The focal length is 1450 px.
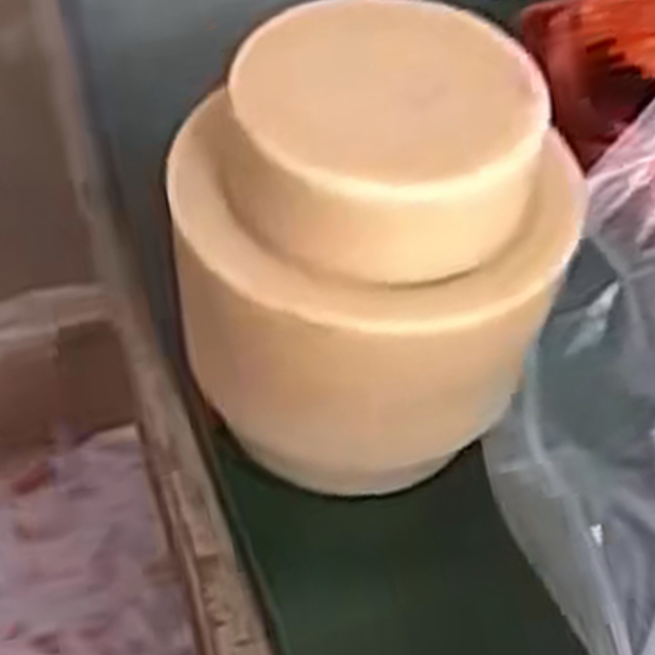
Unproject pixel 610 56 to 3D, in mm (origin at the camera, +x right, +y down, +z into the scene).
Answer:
(113, -107, 593)

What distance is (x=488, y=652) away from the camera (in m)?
0.48

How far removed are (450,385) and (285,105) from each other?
0.09m

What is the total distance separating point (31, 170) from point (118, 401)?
58.5 centimetres

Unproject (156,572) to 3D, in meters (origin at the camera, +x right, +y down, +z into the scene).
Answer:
(-0.140, 0.201, 1.173)

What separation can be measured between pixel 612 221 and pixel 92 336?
0.76 meters

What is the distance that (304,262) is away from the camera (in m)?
0.39

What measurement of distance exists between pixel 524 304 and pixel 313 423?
71mm

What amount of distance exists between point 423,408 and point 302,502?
7.1cm

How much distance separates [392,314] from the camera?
38.1cm

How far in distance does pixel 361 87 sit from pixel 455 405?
3.63 inches

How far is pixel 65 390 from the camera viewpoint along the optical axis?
1216 millimetres

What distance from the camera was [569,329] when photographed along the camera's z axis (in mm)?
488

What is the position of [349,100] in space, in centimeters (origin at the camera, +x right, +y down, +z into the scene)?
(0.6, -6.0, 39.0)

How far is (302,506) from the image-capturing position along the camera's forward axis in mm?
465

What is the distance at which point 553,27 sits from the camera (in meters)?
0.58

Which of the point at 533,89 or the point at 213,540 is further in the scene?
the point at 213,540

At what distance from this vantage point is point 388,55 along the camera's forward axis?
40.4cm

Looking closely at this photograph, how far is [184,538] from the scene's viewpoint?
442 millimetres
